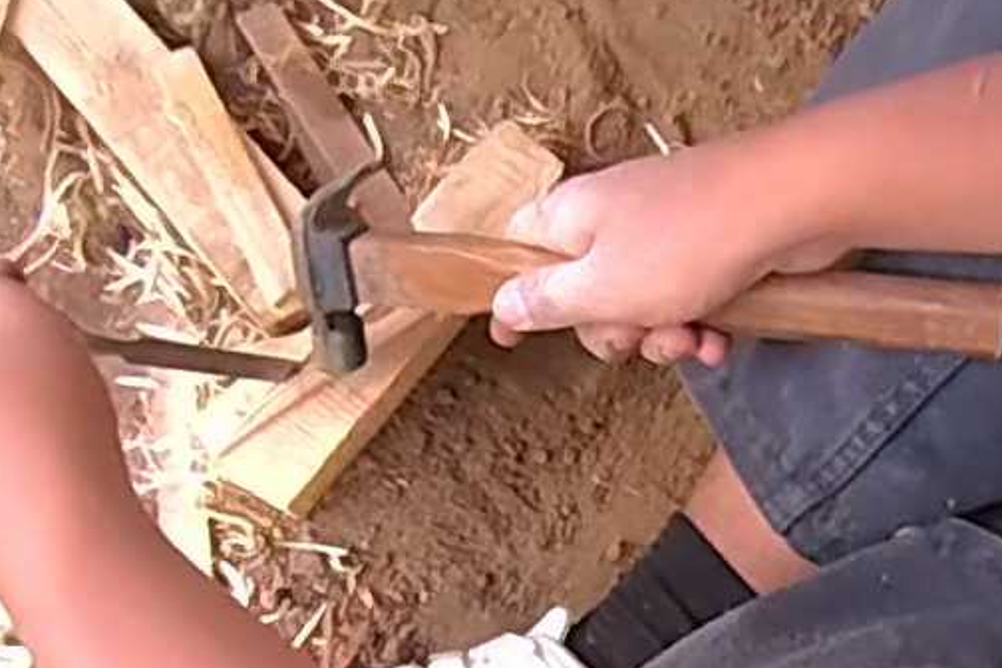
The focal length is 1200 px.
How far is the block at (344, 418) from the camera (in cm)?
56.0
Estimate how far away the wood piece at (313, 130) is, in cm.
59.3
